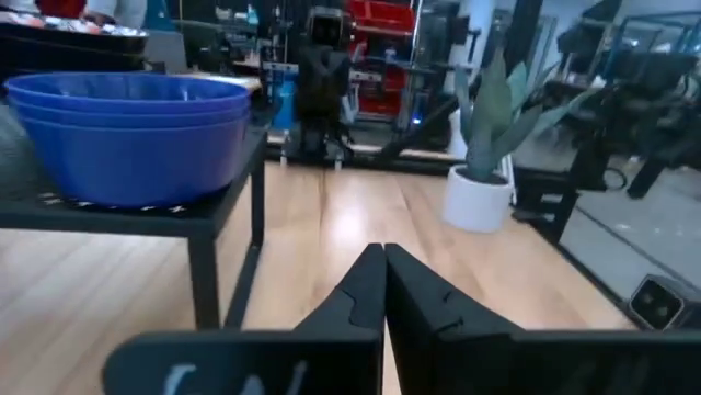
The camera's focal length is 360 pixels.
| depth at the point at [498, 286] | 40.1 centimetres. |
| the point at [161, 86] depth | 24.5 centimetres. |
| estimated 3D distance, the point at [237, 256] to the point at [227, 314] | 9.3 centimetres. |
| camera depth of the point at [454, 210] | 52.7 centimetres. |
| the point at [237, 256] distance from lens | 39.3 centimetres. |
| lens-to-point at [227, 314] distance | 31.1 centimetres. |
